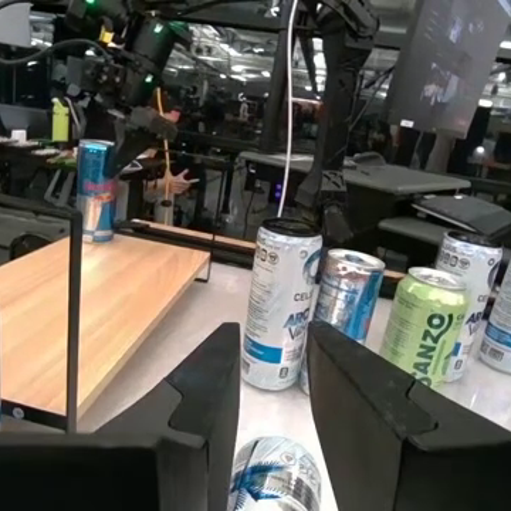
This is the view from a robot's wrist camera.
With only the camera's flash as light, would the green can at [430, 295] receive more flash light than the silver-topped can at [276, 480]?
Answer:
No
If a flashlight at the silver-topped can at [276, 480] were aimed straight at the green can at [430, 295], which way across the photo would its beam point, left or right?
Answer:
Right
Would denying that the silver can at [288, 240] is to the left of the green can at [430, 295] be a mistake?
Answer:
Yes
If the screen darkens row by row starting at the bottom, which of the silver-topped can at [276, 480] or the green can at [430, 295] goes dark first?
Answer:
The silver-topped can
If you cropped rows off the top of the photo one at a time, which of the silver-topped can at [276, 480] or the silver can at [288, 240] would disappear first?
Answer:
The silver can
Suppose you skip the silver can at [288, 240] except when it is farther from the camera than the silver-topped can at [276, 480]. Do you skip the silver can at [288, 240]?
Answer:
No
